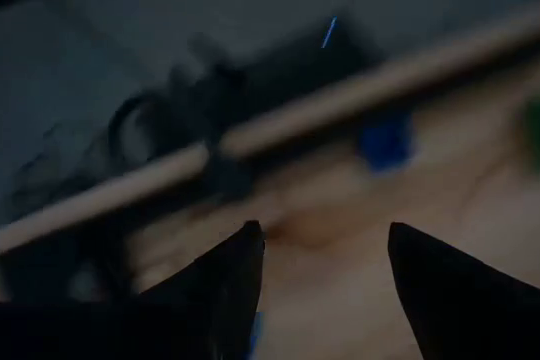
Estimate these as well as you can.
Give me the side offset to the small blue plastic block at (386, 136), measured from the fingertips.
Answer:
Right: 5.1 centimeters
From the wrist camera's point of view, how high or low is the small blue plastic block at (386, 136) relative to the gripper's aim?
Answer:
Up: 0.7 centimeters
How far forward, along the gripper's axis, is the small blue plastic block at (386, 136) from the tips of the jaws?
Answer:
13.6 centimeters
